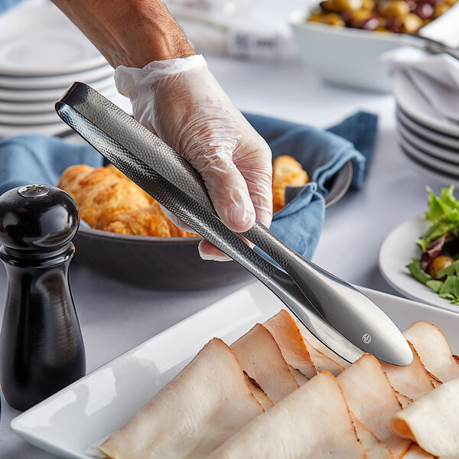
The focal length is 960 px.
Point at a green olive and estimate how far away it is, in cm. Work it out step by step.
Pixel: (439, 265)
Edges: (428, 272), (450, 257)
Size in pixels = √((450 - 428)² + (272 - 257)²) = 27 px
Real size ≈ 2.1 cm
Depth = focal length · real size / size in pixels = 960 · 2.1 / 27 = 74.7 cm
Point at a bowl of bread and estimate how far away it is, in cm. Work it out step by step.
Pixel: (149, 231)
Edges: (76, 236), (344, 192)
Size in pixels = √((344 - 76)² + (236 - 192)²) = 272 px
Real size ≈ 21.1 cm
Depth = focal length · real size / size in pixels = 960 · 21.1 / 272 = 74.5 cm
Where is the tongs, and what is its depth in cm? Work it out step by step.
Pixel: (200, 214)
Edges: (65, 95), (408, 364)
Size in pixels = √((408 - 65)² + (364 - 95)²) = 436 px
Real size ≈ 28.0 cm
Depth = focal length · real size / size in pixels = 960 · 28.0 / 436 = 61.7 cm
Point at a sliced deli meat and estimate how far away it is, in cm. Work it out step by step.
Pixel: (373, 400)
Edges: (354, 362), (400, 457)
Size in pixels = √((400 - 354)² + (457 - 362)²) = 106 px
Real size ≈ 6.4 cm
Depth = focal length · real size / size in pixels = 960 · 6.4 / 106 = 58.0 cm
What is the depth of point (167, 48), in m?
0.703
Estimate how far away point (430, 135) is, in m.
0.913
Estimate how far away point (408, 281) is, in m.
0.738
